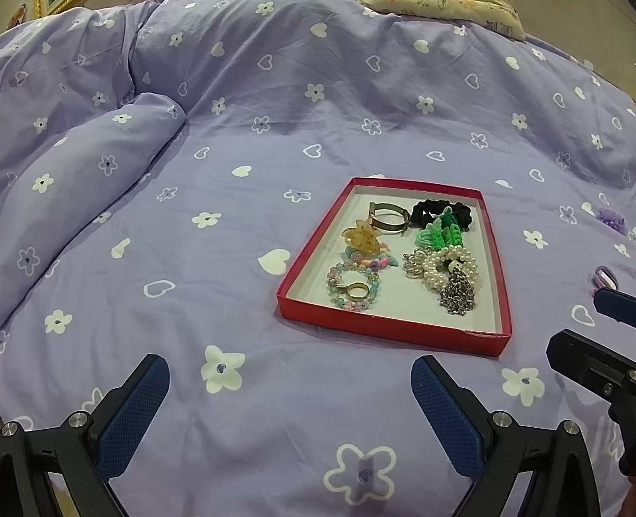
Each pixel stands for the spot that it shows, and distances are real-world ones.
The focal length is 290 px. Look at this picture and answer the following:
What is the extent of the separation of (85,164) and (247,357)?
48.2 cm

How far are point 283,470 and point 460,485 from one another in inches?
4.45

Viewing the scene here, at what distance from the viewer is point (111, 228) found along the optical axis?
397 mm

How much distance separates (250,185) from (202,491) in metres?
0.440

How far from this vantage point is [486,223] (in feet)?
1.090

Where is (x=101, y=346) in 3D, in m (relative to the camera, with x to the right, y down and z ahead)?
(-0.220, 0.088, 0.226)

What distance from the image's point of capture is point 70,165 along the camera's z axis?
0.364m

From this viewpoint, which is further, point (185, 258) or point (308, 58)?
point (308, 58)

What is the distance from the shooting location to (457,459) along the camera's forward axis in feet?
0.215

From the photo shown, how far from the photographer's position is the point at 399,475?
130 millimetres

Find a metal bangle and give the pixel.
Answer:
[385, 220]

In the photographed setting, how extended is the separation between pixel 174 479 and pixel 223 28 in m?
0.794

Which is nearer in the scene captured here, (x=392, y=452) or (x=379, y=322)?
(x=392, y=452)

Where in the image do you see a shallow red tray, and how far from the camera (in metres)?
(389, 327), 0.225 metres

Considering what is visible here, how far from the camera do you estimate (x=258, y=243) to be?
0.354 meters

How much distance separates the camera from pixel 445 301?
261 mm

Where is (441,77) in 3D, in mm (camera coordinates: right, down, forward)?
(287, -408, 519)

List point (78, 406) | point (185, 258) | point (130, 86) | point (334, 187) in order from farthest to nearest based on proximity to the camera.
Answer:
1. point (130, 86)
2. point (334, 187)
3. point (185, 258)
4. point (78, 406)

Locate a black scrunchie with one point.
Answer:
(442, 212)

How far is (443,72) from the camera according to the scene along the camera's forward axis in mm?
515

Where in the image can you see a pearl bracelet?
(451, 256)
